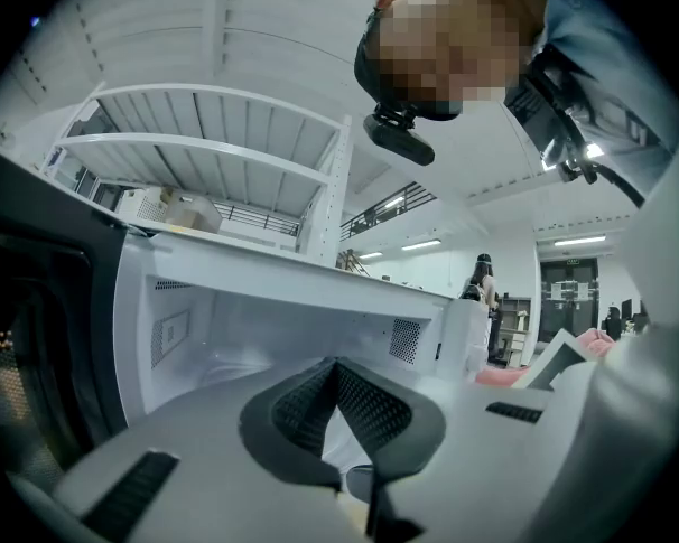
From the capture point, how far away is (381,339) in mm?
259

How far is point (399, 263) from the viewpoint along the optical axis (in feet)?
15.912

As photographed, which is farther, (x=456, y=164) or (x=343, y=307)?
(x=456, y=164)

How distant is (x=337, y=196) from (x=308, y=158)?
65.6 centimetres

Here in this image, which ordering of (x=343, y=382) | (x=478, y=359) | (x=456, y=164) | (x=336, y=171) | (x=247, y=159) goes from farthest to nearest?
(x=456, y=164) > (x=336, y=171) > (x=247, y=159) > (x=478, y=359) > (x=343, y=382)

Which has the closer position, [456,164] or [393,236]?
[456,164]

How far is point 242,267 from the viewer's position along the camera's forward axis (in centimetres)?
10.4

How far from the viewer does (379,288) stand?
154 mm

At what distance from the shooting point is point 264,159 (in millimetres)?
650

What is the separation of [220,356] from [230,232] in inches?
209.78

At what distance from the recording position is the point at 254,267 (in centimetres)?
10.7

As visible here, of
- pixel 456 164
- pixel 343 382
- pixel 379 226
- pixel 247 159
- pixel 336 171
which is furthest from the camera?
pixel 379 226

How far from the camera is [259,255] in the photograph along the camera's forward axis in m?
0.109

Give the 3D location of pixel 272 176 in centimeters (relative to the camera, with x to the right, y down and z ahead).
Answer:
(-35.1, -51.3, 80.1)

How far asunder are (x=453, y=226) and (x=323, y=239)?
4034 mm

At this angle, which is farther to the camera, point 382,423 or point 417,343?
point 417,343

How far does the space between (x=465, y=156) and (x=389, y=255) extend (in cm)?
364.6

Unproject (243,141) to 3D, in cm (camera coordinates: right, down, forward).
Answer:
(-70.0, -97.6, 97.6)

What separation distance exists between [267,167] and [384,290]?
819 millimetres

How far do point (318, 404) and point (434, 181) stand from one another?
286.3 centimetres

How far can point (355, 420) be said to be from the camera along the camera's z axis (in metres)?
0.077

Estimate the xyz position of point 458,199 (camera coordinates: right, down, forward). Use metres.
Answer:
(2.004, -1.214, 2.412)

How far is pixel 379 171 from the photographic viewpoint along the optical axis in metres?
3.769
